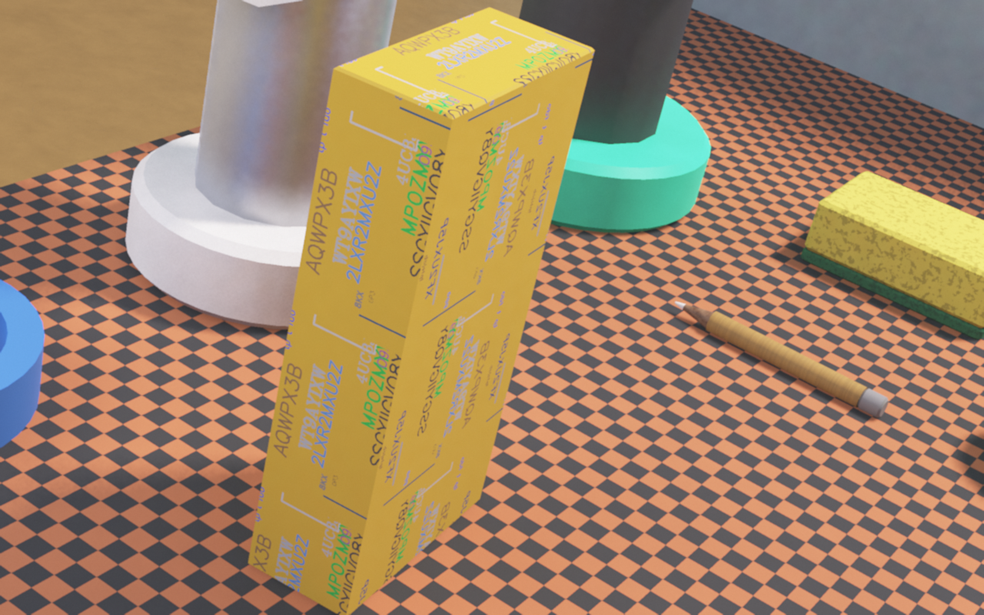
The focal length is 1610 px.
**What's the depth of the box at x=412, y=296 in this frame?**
439 millimeters

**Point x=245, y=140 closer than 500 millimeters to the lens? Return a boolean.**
false

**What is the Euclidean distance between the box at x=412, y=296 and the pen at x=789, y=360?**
288 millimeters

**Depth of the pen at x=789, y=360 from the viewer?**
684 millimeters

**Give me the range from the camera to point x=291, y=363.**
469 millimeters

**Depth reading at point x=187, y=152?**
672 millimeters

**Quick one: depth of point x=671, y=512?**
582 millimeters

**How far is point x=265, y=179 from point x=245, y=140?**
17 millimeters

